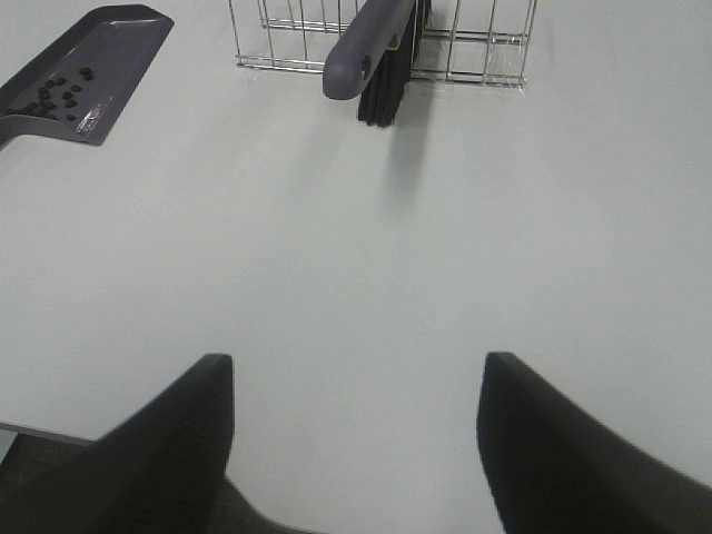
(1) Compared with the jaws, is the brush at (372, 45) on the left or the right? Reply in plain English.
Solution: In this image, the brush at (372, 45) sits on the gripper's right.
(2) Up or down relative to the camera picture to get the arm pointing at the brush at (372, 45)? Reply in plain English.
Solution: Per the wrist feed, pointing the jaws at the brush at (372, 45) needs a move up.
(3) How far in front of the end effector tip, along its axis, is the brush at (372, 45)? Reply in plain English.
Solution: Looking down the gripper's axis, the fingertips are behind the brush at (372, 45) by 286mm.
